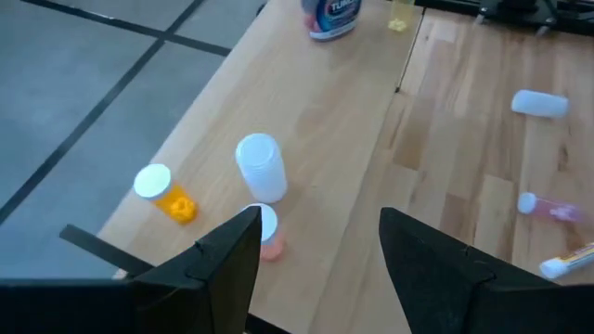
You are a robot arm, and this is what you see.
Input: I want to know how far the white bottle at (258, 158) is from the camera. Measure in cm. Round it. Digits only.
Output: 21
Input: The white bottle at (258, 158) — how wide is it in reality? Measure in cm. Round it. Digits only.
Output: 3
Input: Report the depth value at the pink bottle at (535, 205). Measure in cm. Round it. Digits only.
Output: 38
